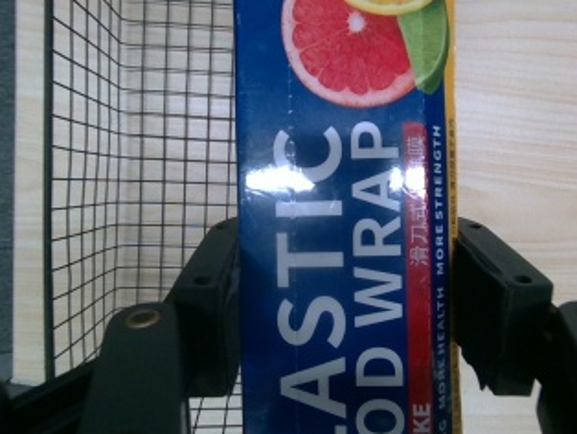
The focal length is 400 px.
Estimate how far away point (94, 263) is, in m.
0.24
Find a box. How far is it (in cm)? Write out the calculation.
Pixel: (346, 122)
Edges: (239, 221), (454, 218)
Size in the image = √((454 - 239)² + (221 - 218)²) = 215 px
Real size ≈ 3.9 cm
Depth = focal length × real size / size in the image = 400 × 3.9 / 215 = 7.3 cm
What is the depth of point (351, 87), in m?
0.07
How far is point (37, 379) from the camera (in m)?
0.24
